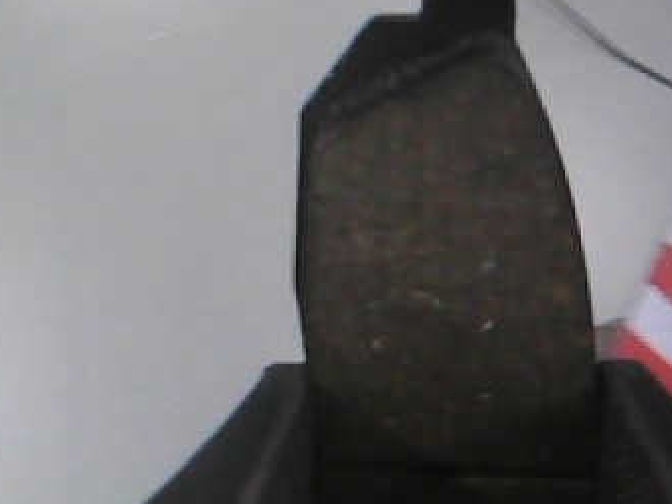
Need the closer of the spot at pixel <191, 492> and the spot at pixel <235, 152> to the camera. The spot at pixel <191, 492> is closer to the camera.
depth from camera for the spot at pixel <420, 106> That's 0.14 m.
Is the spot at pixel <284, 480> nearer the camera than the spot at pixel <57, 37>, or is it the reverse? The nearer one is the spot at pixel <284, 480>.
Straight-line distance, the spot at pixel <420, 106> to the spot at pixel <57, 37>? That's roughly 1.73 m.
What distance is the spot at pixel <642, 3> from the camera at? The spot at pixel <642, 3> sits about 1.70 m away.
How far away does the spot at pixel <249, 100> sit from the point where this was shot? Maybe 1.65 m.
